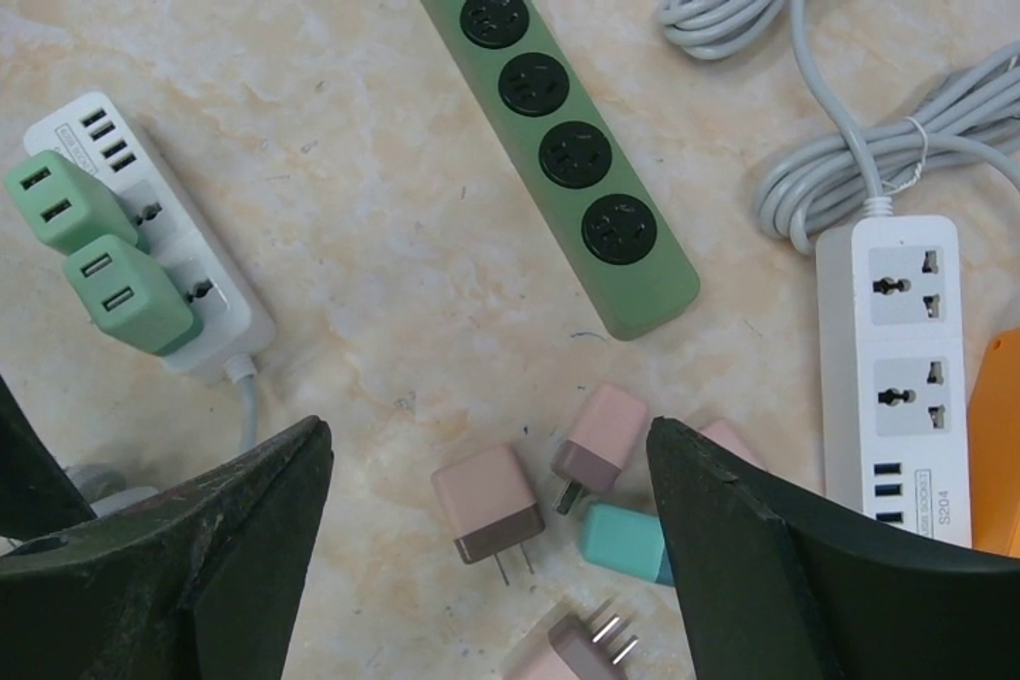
Prompt: Say someone nudges the white power strip seen at (887, 262) straight toward the middle of the picture. Would it slide right or left?
Response: left

Prompt: Does a rightward nudge carry the green plug seen at (136, 305) away from the centre or toward the centre of the image?
Response: toward the centre

Prompt: Pushing the white power strip seen at (887, 262) away from the green socket strip seen at (632, 268): left or right, camera view?
Response: right

Prompt: Shifting the green socket strip seen at (632, 268) which way, right or left in the camera view, would widen the horizontal gap between it and the green plug seen at (136, 305)?
Response: right

